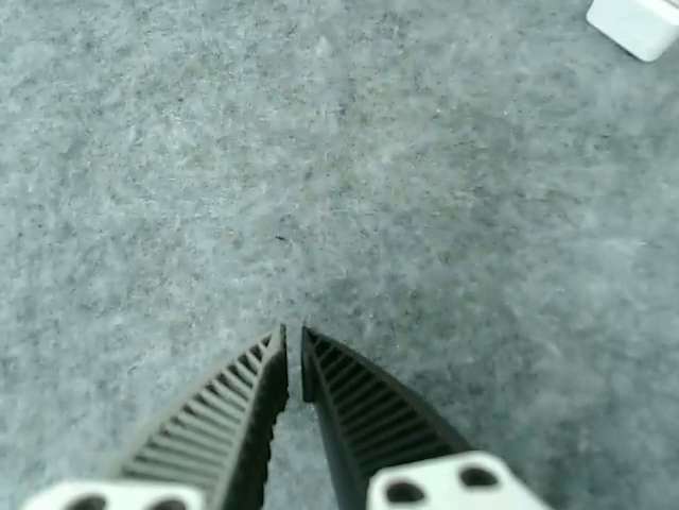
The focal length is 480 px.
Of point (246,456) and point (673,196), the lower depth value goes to point (246,456).
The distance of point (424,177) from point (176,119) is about 4 inches.
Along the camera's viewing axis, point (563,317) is 6 inches out.
